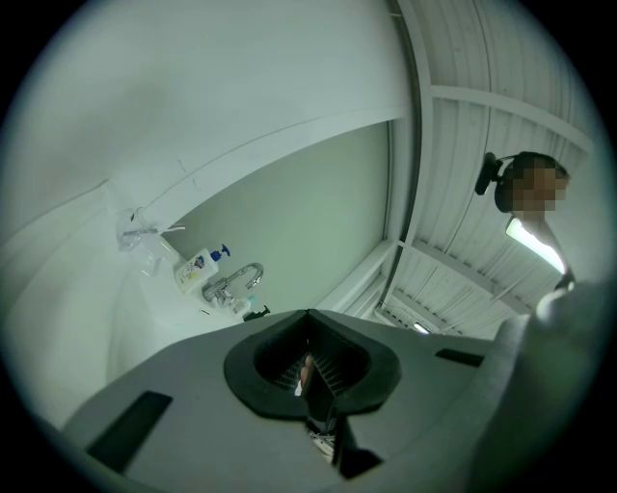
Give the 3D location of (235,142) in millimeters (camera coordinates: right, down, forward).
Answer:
(-215, -304, 365)

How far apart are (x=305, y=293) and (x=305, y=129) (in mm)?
1225

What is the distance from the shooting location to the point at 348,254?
1.46 m

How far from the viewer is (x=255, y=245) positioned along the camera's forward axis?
2.538 ft

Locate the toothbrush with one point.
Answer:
[165,228]

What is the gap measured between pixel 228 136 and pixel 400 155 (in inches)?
54.80

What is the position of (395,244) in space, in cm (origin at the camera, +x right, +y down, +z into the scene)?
(124.3, 1.8, 185.0)

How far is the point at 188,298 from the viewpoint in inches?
14.54

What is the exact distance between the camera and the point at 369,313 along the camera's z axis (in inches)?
132.89

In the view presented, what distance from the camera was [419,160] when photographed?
1.12 m

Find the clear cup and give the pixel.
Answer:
[143,241]

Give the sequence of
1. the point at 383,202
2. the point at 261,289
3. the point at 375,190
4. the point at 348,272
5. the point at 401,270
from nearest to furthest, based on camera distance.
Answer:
the point at 261,289, the point at 375,190, the point at 383,202, the point at 348,272, the point at 401,270

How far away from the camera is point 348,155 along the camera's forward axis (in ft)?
2.84

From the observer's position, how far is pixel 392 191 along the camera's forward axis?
4.466 ft

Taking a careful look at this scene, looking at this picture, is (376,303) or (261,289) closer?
(261,289)

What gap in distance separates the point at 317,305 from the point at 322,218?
41.77 inches

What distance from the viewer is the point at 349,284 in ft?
5.34

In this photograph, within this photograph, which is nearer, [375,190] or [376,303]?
[375,190]

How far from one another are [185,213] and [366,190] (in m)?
1.24
